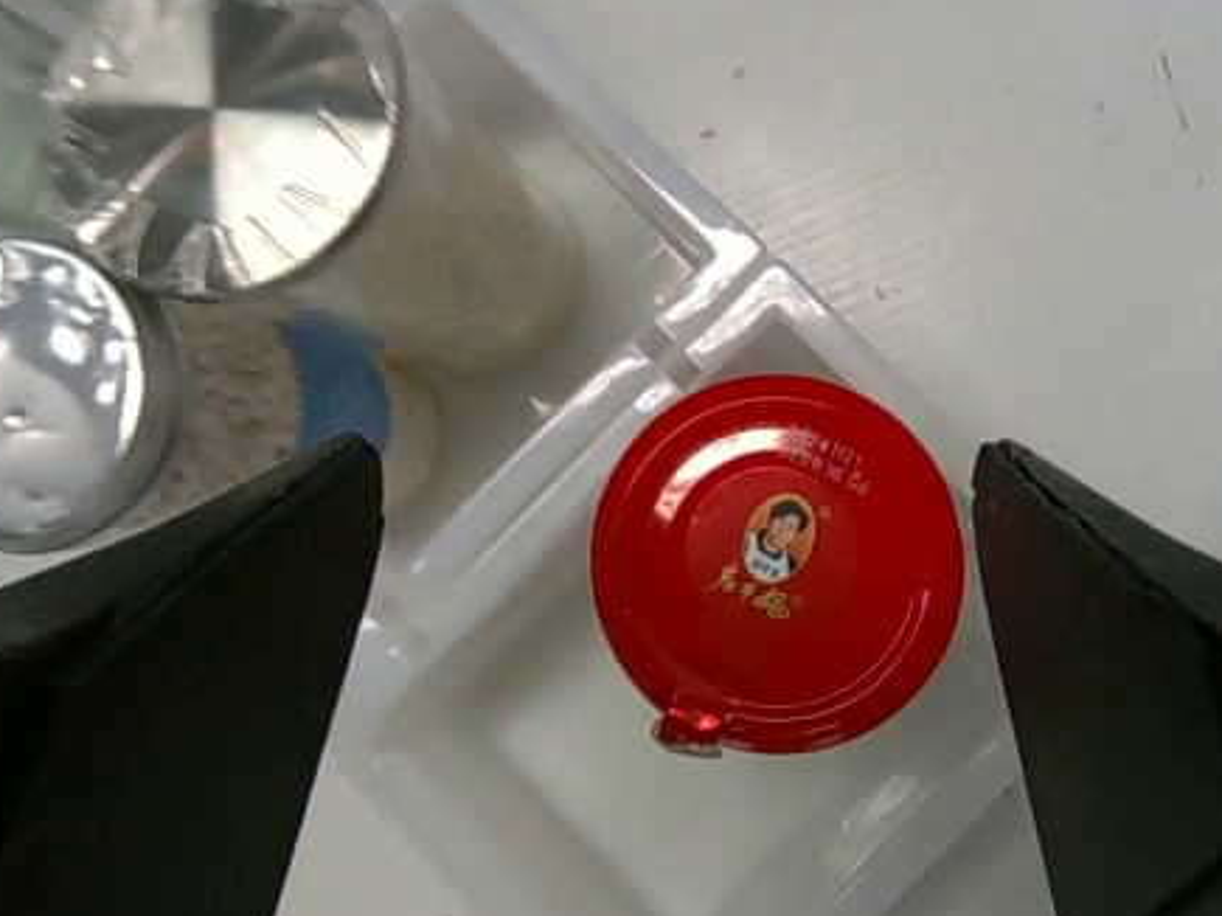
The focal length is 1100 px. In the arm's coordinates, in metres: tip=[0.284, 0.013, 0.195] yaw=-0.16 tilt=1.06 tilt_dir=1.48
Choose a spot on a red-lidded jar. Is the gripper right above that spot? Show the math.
Red-lidded jar: pixel (782, 538)
Going straight down, the gripper lands at: (719, 481)
Offset right in the picture ≈ 0.012 m
Offset up in the picture ≈ -0.009 m
Picture right, in the arm's axes = (cos(yaw), sin(yaw)) = (cos(-0.16), sin(-0.16)) = (0.987, -0.159)
Picture up, in the arm's axes = (-sin(yaw), cos(yaw)) = (0.159, 0.987)
Move = offset right * picture right + offset up * picture up = 0.012 * (0.987, -0.159) + (-0.009) * (0.159, 0.987) = (0.010, -0.011) m
Target = tip + move = (0.284, 0.013) + (0.010, -0.011) = (0.294, 0.002) m
Length of the move = sqrt(0.010^2 + (-0.011)^2) = 0.015 m
Lined up (within 0.02 m)? 0.015 < 0.02, so yes
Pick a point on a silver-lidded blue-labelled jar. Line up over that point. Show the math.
Silver-lidded blue-labelled jar: pixel (37, 408)
Going straight down, the gripper lands at: (719, 481)
Offset right in the picture ≈ -0.119 m
Offset up in the picture ≈ 0.011 m
Picture right, in the arm's axes = (cos(yaw), sin(yaw)) = (cos(-0.16), sin(-0.16)) = (0.987, -0.159)
Picture up, in the arm's axes = (-sin(yaw), cos(yaw)) = (0.159, 0.987)
Move = offset right * picture right + offset up * picture up = -0.119 * (0.987, -0.159) + 0.011 * (0.159, 0.987) = (-0.116, 0.030) m
Target = tip + move = (0.284, 0.013) + (-0.116, 0.030) = (0.168, 0.043) m
Length of the move = sqrt((-0.116)^2 + 0.030^2) = 0.120 m
Lined up already (within 0.02 m)? 0.120 >= 0.02, so no
